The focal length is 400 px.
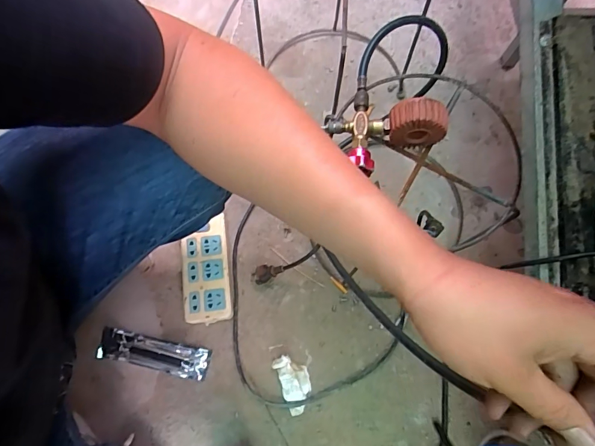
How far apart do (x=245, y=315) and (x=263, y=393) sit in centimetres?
12.5

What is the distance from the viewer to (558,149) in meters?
0.390

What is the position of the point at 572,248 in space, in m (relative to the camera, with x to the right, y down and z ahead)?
(0.262, 0.024, 0.383)

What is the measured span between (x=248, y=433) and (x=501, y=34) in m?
0.886

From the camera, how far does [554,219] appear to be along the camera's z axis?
39.2 cm

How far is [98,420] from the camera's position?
0.627m

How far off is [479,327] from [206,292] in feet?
1.640

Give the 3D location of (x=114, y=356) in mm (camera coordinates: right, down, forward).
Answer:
(-295, 216, 647)

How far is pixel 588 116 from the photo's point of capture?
15.17 inches

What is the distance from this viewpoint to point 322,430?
623 mm

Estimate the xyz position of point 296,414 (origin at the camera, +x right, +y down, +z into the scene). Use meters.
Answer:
(-0.001, 0.300, 0.629)

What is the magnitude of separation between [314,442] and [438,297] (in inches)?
19.49

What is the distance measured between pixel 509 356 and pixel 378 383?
47.0 cm

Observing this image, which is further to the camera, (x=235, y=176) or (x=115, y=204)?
(x=115, y=204)

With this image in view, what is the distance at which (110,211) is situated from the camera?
1.241ft

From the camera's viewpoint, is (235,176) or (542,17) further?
(542,17)

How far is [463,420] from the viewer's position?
62.3 centimetres

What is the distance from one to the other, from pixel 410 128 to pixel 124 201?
1.000 feet

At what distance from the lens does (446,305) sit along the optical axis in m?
0.225

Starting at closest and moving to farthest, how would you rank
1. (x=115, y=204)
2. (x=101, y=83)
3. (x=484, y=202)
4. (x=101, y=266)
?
1. (x=101, y=83)
2. (x=115, y=204)
3. (x=101, y=266)
4. (x=484, y=202)

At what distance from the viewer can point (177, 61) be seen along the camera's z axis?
0.272 metres

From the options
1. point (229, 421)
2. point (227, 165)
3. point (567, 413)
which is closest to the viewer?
point (567, 413)
